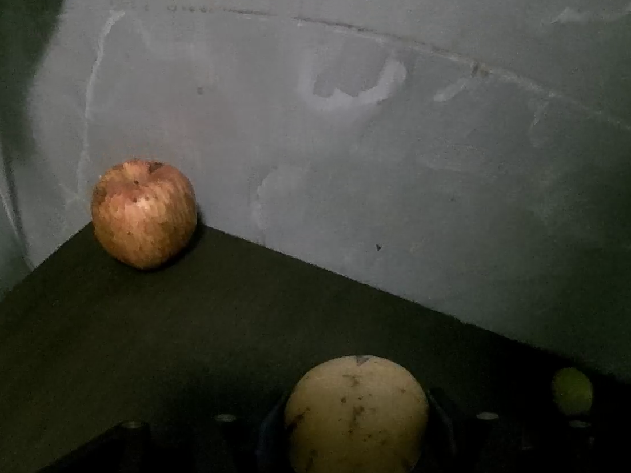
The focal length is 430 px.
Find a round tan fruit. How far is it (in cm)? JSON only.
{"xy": [356, 417], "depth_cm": 12.4}
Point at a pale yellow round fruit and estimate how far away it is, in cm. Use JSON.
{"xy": [572, 389], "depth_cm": 19.8}
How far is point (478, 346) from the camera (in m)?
0.235
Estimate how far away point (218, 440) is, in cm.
9.1
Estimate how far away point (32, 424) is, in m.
0.151
